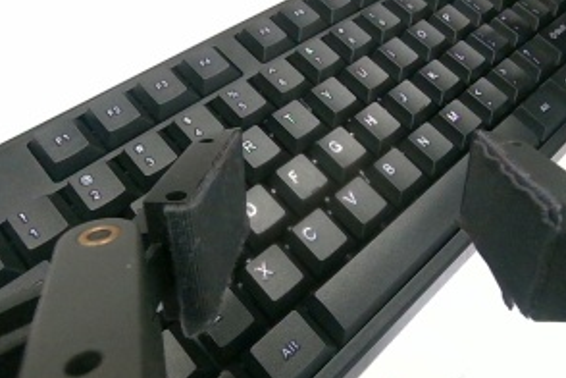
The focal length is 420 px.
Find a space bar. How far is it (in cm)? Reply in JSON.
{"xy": [380, 270], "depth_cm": 13.1}
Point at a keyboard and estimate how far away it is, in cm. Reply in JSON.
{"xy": [428, 54], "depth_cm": 17.8}
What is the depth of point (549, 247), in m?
0.078
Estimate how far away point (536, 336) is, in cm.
14.6
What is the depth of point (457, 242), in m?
0.144
